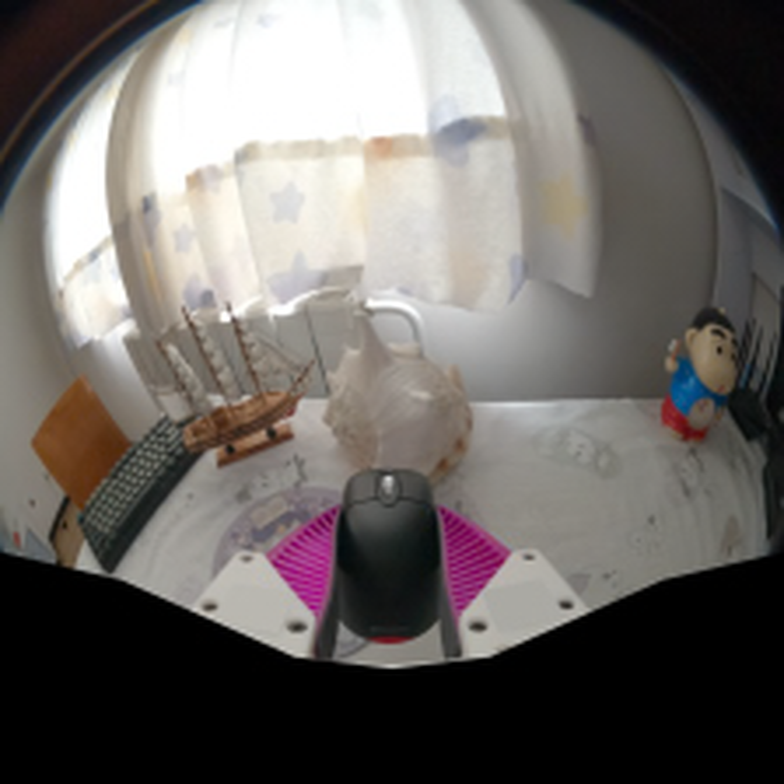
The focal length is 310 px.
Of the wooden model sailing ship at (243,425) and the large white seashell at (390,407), the large white seashell is less tall.
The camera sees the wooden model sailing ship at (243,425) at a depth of 0.379 m.
